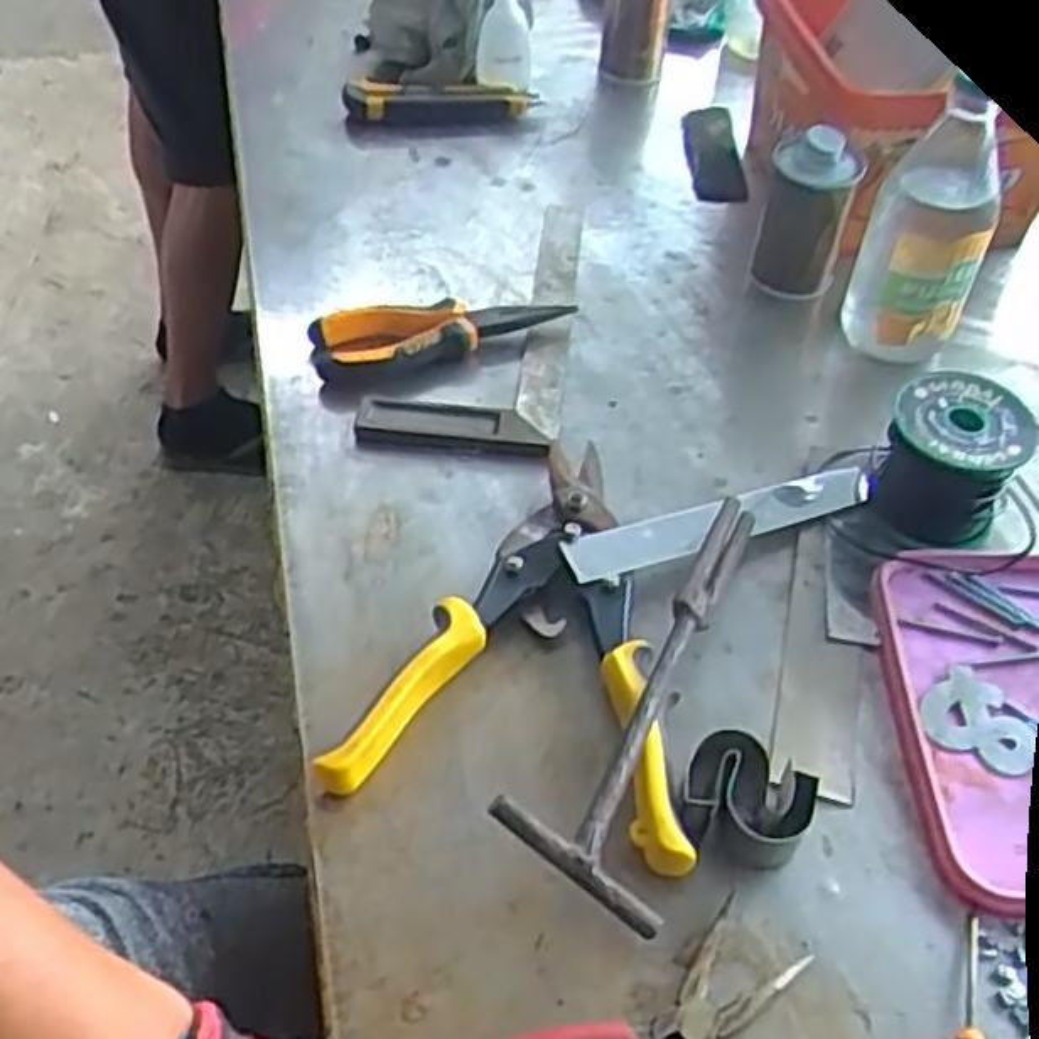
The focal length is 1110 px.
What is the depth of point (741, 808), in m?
0.451
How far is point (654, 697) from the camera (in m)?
0.489
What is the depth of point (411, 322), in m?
0.661
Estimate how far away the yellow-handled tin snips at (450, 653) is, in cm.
52.9
